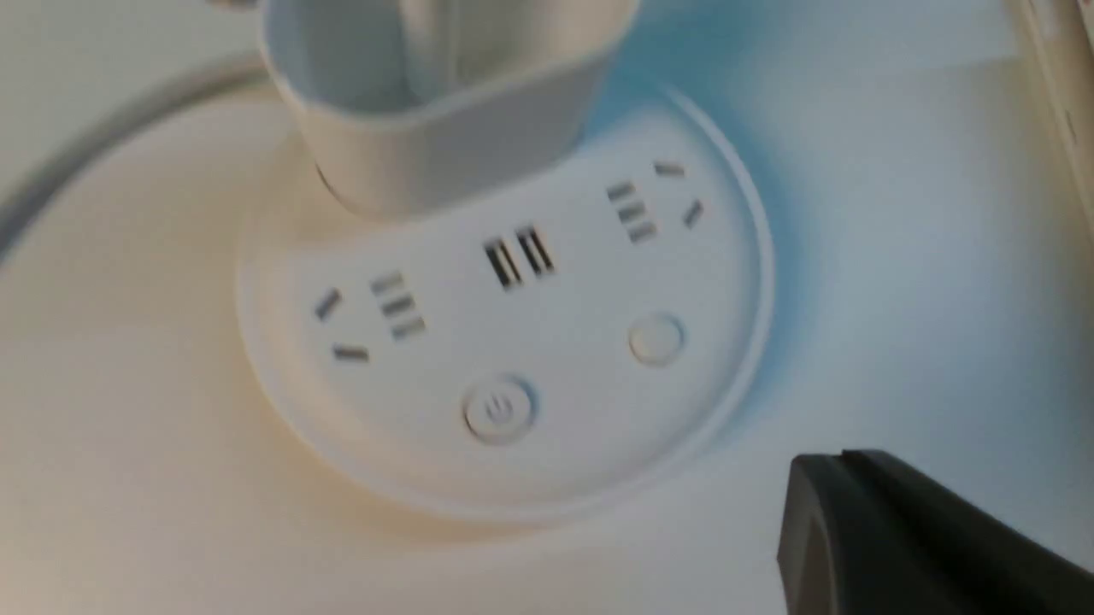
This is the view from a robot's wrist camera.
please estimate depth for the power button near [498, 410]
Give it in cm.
about 17.8 cm
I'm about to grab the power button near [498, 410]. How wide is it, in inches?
about 0.6 in
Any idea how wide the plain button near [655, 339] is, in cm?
about 1.3 cm
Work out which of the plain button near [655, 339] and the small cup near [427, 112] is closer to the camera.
the small cup
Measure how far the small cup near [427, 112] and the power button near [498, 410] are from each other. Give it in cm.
about 7.2 cm
